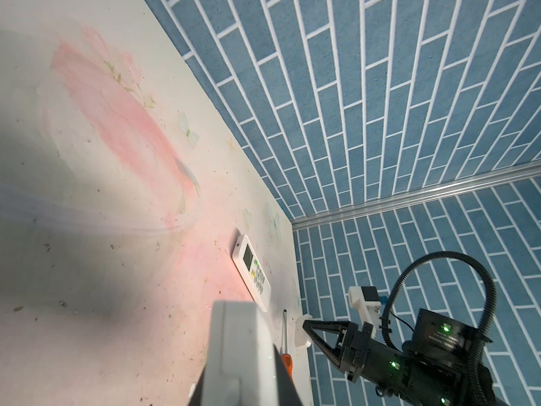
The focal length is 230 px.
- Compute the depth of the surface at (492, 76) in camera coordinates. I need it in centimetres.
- 48.5 centimeters
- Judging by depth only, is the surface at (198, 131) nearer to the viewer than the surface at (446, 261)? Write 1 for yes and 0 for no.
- 1
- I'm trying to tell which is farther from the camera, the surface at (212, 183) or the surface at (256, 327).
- the surface at (212, 183)
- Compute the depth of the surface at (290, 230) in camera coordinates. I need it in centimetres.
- 81.5 centimeters
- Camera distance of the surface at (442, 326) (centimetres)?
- 33.5 centimeters
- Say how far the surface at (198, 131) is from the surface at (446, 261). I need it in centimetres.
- 74.9 centimeters
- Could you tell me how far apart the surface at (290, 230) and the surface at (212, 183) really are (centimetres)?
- 51.1 centimeters
